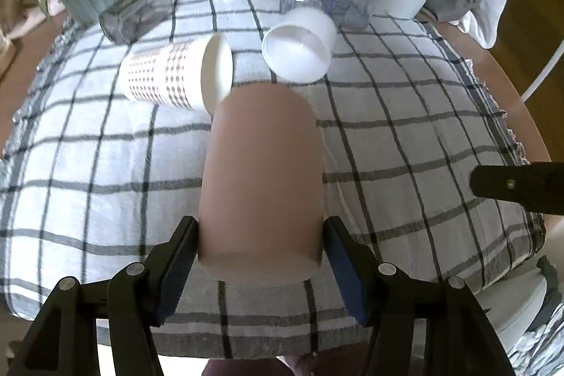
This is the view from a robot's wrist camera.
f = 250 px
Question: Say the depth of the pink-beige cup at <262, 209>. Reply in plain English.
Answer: The distance between the lens and the pink-beige cup at <262, 209> is 9.8 cm.

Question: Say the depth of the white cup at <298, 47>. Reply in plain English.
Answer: The distance between the lens and the white cup at <298, 47> is 22.2 cm.

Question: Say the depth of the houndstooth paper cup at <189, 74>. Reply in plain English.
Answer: The distance between the lens and the houndstooth paper cup at <189, 74> is 17.6 cm.

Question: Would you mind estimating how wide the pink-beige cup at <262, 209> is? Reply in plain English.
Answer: The real-world width of the pink-beige cup at <262, 209> is close to 5.6 cm.

